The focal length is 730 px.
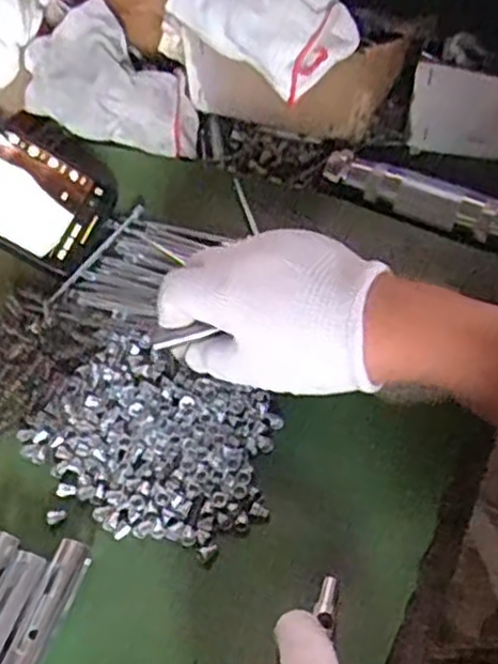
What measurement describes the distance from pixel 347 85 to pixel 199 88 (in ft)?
0.333

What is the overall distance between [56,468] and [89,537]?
0.044 m

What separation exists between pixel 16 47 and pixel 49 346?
0.647 feet

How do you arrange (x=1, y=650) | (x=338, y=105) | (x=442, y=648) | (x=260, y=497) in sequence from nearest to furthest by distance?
(x=1, y=650) < (x=260, y=497) < (x=442, y=648) < (x=338, y=105)

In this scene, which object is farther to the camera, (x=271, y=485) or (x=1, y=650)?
(x=271, y=485)

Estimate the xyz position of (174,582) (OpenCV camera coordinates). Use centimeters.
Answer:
(-3.6, 12.1, 33.9)

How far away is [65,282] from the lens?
459 millimetres

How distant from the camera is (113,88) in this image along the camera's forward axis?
49.3cm

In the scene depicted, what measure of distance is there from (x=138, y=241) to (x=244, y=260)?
0.445ft

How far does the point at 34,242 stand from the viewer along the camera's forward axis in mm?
455

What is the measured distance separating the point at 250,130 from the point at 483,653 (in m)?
0.379

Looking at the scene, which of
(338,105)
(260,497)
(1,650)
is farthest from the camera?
(338,105)

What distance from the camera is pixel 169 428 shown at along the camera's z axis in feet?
1.264

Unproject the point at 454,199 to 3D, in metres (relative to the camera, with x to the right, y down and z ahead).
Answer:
(0.124, -0.076, 0.459)

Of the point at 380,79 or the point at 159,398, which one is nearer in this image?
the point at 159,398

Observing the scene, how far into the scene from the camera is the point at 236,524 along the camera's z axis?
354mm

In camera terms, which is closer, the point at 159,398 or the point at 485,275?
the point at 159,398

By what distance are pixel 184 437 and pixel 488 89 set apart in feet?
0.912

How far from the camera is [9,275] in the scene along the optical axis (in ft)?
1.532

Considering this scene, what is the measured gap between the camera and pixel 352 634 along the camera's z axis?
319 mm

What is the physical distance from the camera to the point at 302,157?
517 millimetres

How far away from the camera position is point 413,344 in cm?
32.8

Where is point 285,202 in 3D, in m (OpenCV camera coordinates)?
(0.023, -0.078, 0.484)
